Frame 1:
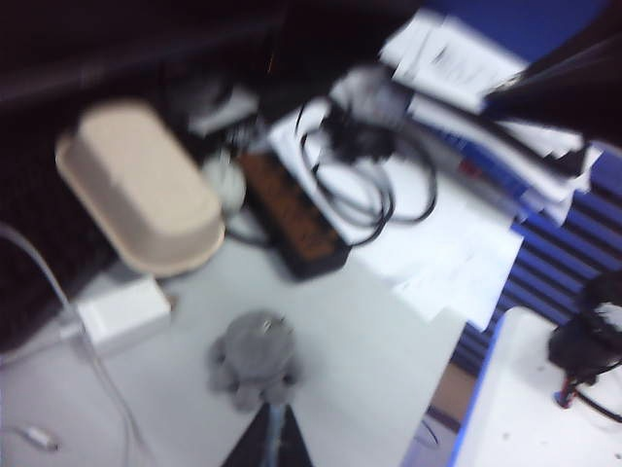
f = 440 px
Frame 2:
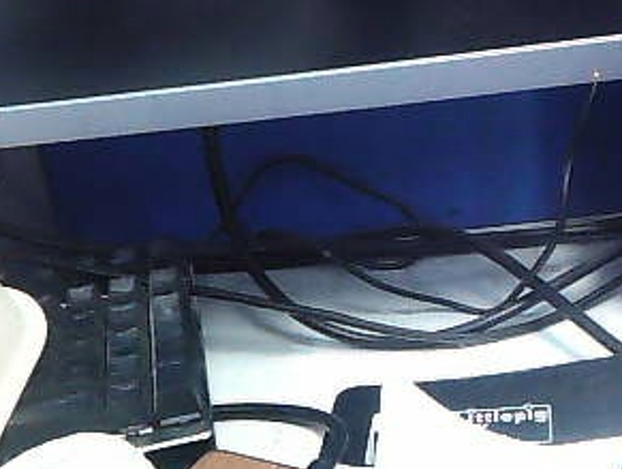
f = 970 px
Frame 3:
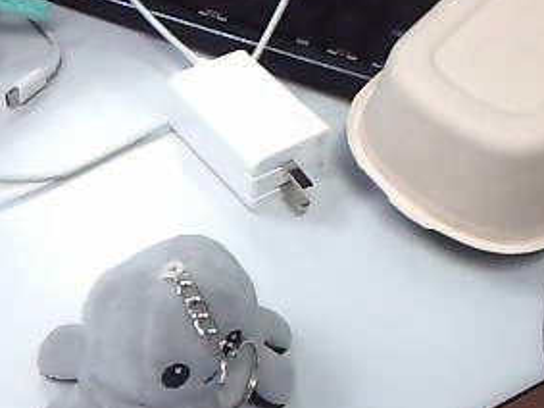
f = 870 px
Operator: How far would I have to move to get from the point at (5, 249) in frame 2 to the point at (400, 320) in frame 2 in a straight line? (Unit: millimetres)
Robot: 202
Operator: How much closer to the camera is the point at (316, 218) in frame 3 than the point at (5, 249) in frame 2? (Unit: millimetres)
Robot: 104
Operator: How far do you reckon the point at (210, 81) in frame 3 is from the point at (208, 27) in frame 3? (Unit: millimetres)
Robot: 56
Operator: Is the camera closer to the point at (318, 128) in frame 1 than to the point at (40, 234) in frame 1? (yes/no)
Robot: No
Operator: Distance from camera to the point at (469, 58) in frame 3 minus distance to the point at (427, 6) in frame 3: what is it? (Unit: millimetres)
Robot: -90
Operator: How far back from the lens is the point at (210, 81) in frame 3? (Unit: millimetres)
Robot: 396
